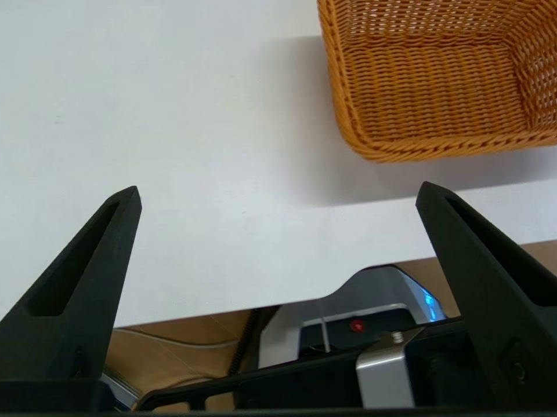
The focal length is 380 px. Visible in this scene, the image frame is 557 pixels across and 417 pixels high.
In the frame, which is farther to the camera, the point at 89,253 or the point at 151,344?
the point at 151,344

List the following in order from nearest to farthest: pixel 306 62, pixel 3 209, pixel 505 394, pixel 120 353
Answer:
1. pixel 505 394
2. pixel 3 209
3. pixel 306 62
4. pixel 120 353

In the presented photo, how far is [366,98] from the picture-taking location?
17.05 inches

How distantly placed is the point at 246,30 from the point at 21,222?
1.056 feet

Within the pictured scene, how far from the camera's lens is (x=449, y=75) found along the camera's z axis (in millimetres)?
454

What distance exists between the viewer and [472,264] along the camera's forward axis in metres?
0.097

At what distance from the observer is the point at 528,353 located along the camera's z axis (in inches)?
3.02

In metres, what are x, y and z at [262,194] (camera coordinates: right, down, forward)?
(-0.018, -0.015, 0.402)

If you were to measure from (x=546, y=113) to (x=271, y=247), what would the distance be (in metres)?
0.345

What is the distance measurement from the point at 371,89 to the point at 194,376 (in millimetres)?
909

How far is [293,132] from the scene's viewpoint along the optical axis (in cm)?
42.2

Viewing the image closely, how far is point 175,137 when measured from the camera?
398mm

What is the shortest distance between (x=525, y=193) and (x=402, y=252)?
0.173 metres

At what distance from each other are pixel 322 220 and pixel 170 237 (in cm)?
16.0

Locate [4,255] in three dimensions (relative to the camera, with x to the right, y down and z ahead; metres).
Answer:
(-0.267, 0.046, 0.347)

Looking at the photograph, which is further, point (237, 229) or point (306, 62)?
point (306, 62)

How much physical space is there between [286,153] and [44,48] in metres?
0.288

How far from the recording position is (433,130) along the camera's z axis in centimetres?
43.7

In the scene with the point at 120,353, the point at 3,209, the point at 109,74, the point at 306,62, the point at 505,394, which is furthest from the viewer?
the point at 120,353

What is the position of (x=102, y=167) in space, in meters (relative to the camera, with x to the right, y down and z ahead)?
(-0.183, -0.043, 0.379)

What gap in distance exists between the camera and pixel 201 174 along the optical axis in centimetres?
39.5

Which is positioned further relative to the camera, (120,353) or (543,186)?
(120,353)

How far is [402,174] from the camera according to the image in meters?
0.433
